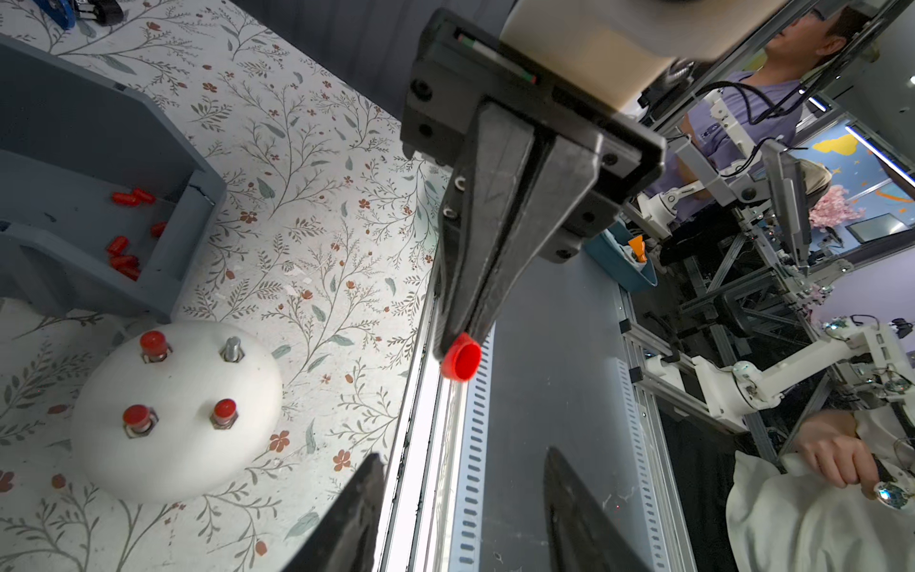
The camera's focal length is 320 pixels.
Aligning the fingers with the grey bin at pixel x=90, y=141, as seen in the wrist camera, takes a vertical move of 6.6 centimeters up.
Along where the gripper points, the separation between its tips and the grey bin at pixel x=90, y=141 is 25.3 centimeters.
The left/right displacement of the grey bin at pixel x=90, y=141 relative to the tool tip is 33.4 centimeters to the left.
